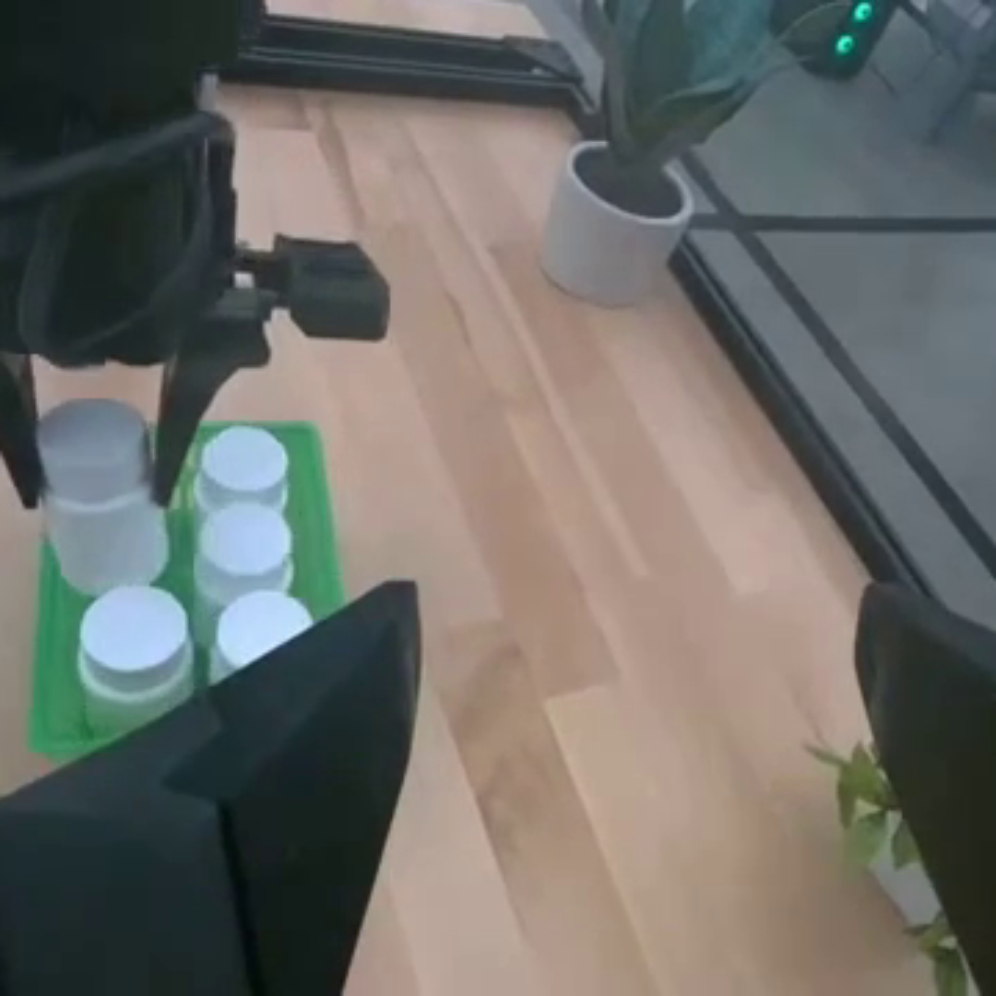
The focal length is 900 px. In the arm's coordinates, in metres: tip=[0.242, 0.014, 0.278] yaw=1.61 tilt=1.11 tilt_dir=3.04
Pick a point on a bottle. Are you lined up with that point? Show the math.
Bottle: pixel (100, 513)
Where the gripper would land if lowered straight down: below the picture
Offset right in the picture ≈ -0.123 m
Offset up in the picture ≈ 0.146 m
Picture right, in the arm's axes = (cos(yaw), sin(yaw)) = (cos(1.61), sin(1.61)) = (-0.039, 0.999)
Picture up, in the arm's axes = (-sin(yaw), cos(yaw)) = (-0.999, -0.039)
Move = offset right * picture right + offset up * picture up = -0.123 * (-0.039, 0.999) + 0.146 * (-0.999, -0.039) = (-0.141, -0.129) m
Goal = tip + move = (0.242, 0.014) + (-0.141, -0.129) = (0.101, -0.115) m
Length of the move = sqrt((-0.141)^2 + (-0.129)^2) = 0.191 m
Lined up (within 0.02 m)? 0.191 >= 0.02, so no
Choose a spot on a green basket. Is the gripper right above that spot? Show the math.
Green basket: pixel (59, 731)
Where the gripper would land if lowered straight down: below the picture
Offset right in the picture ≈ -0.132 m
Offset up in the picture ≈ 0.100 m
Picture right, in the arm's axes = (cos(yaw), sin(yaw)) = (cos(1.61), sin(1.61)) = (-0.039, 0.999)
Picture up, in the arm's axes = (-sin(yaw), cos(yaw)) = (-0.999, -0.039)
Move = offset right * picture right + offset up * picture up = -0.132 * (-0.039, 0.999) + 0.100 * (-0.999, -0.039) = (-0.095, -0.136) m
Goal = tip + move = (0.242, 0.014) + (-0.095, -0.136) = (0.147, -0.122) m
Length of the move = sqrt((-0.095)^2 + (-0.136)^2) = 0.166 m
Lined up (within 0.02 m)? 0.166 >= 0.02, so no
